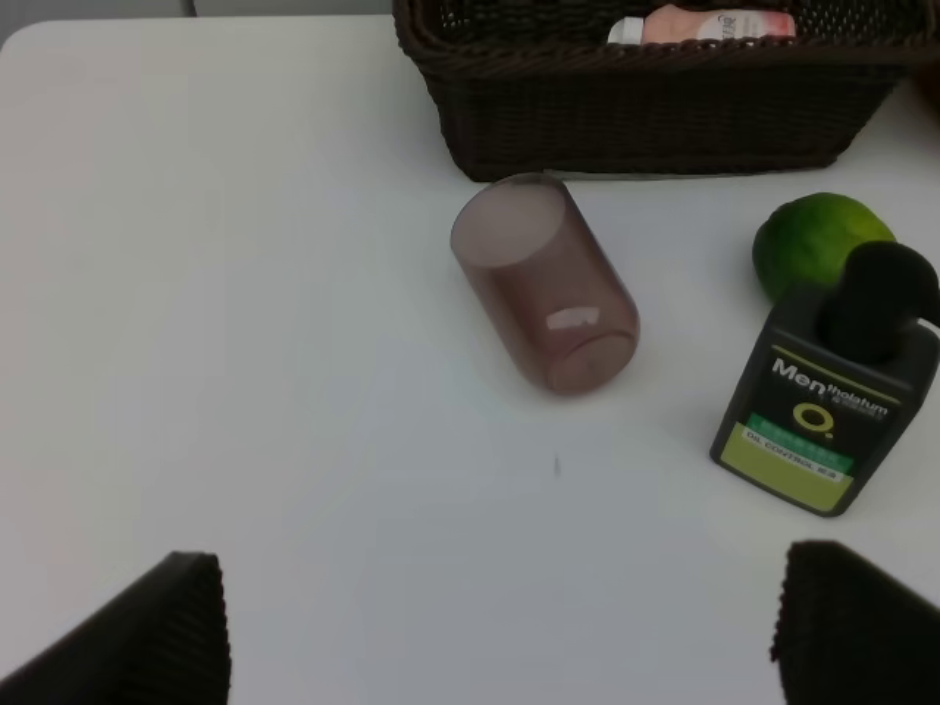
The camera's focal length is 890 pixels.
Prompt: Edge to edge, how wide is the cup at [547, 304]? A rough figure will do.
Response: Approx. 61 mm.

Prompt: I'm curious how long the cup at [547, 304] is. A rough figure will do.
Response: Approx. 113 mm.

